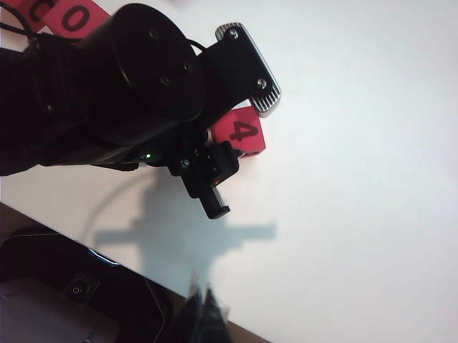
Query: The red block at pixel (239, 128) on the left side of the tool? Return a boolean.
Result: False
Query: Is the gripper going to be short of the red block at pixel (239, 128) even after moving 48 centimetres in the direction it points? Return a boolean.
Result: False
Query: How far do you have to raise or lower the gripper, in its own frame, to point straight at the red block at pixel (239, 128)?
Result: 6.1 centimetres down
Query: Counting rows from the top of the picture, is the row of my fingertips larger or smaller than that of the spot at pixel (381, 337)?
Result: Smaller
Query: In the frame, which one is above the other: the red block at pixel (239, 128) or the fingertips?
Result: The red block at pixel (239, 128)
